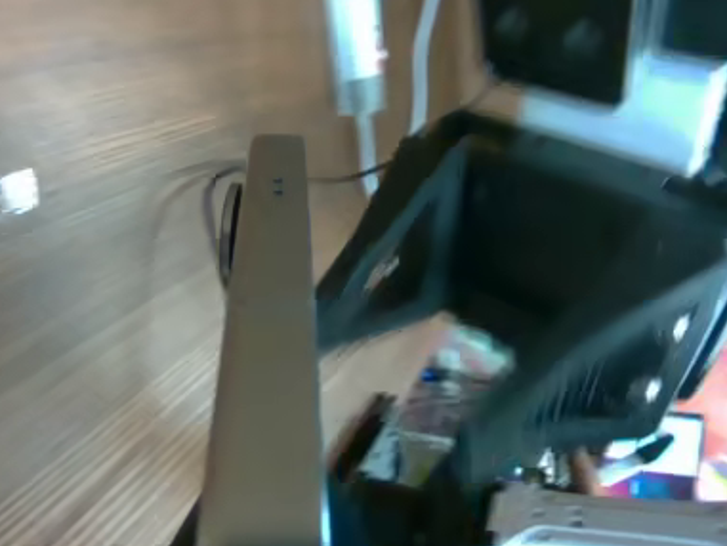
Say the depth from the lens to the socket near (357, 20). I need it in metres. 0.525 m
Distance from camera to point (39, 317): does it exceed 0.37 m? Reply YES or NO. NO
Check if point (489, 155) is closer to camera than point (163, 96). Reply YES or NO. YES
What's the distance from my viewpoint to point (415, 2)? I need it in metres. 0.710 m
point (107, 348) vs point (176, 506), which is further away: point (176, 506)
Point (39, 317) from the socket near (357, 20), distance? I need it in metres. 0.374 m
